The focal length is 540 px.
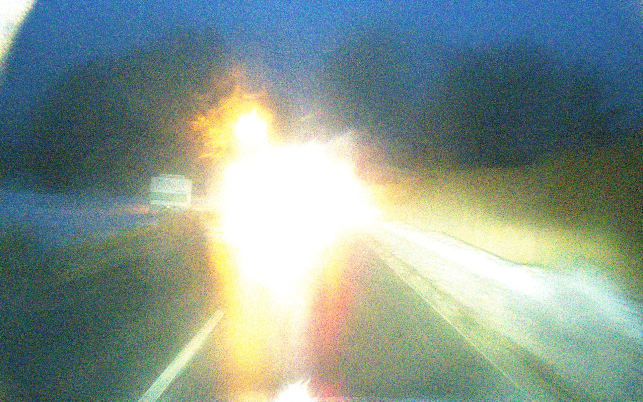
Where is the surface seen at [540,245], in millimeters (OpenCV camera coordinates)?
(4130, 876, 10441)

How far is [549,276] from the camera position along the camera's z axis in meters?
9.09

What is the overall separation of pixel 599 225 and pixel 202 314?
6.03 metres

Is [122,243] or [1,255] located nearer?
[1,255]

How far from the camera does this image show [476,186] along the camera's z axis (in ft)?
49.0

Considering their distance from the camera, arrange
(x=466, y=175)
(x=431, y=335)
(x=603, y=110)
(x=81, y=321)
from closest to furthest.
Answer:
(x=431, y=335) → (x=81, y=321) → (x=466, y=175) → (x=603, y=110)

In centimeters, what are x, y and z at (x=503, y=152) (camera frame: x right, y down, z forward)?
(2065, -504, 6331)

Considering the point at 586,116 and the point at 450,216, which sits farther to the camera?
the point at 586,116

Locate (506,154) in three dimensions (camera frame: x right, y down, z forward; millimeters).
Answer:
(20930, -4820, 62987)

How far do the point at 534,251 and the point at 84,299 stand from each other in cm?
820

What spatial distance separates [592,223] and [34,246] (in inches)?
480

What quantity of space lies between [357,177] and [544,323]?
63.6 m

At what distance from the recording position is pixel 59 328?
6.28m

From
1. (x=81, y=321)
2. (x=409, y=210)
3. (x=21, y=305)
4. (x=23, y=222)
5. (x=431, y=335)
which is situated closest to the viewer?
(x=431, y=335)

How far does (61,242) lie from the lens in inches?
578

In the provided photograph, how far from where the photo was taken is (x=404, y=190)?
89.7 ft

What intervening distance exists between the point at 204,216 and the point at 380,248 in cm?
1543

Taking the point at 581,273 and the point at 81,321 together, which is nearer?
the point at 81,321

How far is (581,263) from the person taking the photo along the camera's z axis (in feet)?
28.9

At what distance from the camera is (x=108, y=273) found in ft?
34.5

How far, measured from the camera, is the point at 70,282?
958cm

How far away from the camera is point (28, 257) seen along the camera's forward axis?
1137 cm

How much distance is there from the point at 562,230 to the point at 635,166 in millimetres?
2258
